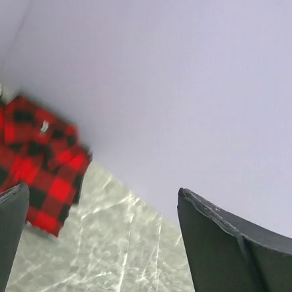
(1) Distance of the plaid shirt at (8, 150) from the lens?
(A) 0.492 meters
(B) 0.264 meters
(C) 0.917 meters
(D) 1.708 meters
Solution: A
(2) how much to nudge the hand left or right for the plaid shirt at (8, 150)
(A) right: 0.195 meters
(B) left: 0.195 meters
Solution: B
